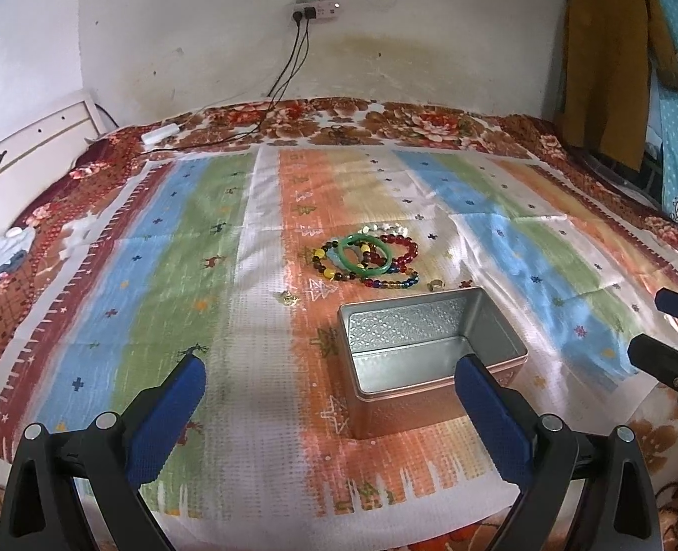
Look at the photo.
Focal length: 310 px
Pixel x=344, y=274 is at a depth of 38.9 cm.
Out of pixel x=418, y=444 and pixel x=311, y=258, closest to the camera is pixel x=418, y=444.
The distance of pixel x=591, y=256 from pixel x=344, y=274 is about 50.1 cm.
